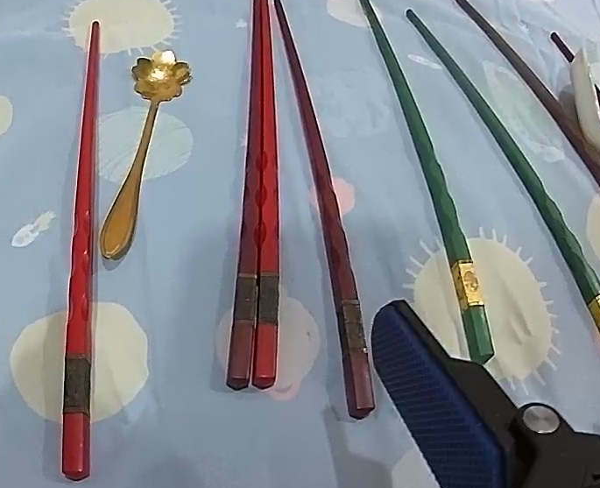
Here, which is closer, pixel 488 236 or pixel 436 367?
pixel 436 367

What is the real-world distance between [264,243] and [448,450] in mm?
120

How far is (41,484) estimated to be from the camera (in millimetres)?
137

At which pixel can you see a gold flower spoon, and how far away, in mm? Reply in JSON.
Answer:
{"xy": [144, 152], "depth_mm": 219}

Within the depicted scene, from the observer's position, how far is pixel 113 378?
16.3cm

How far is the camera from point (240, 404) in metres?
0.166

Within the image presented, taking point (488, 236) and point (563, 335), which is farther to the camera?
point (488, 236)

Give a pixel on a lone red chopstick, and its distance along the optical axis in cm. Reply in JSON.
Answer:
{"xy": [82, 257], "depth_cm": 18.2}

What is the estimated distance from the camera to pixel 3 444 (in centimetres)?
14.1

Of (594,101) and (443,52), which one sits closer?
(594,101)

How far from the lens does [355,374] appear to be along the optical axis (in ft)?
0.562

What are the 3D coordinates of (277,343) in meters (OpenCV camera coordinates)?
(-0.006, 0.032, 0.176)

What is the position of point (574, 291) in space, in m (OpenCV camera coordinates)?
(0.116, 0.024, 0.205)

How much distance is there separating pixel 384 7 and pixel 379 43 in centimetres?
4.3

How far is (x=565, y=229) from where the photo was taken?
21.9 cm

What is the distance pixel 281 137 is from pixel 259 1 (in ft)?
0.370

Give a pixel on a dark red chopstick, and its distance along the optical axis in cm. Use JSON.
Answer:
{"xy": [323, 208], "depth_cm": 21.1}

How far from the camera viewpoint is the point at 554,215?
22.2 cm

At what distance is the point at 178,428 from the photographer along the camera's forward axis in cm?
15.7

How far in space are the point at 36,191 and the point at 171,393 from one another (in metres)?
0.102
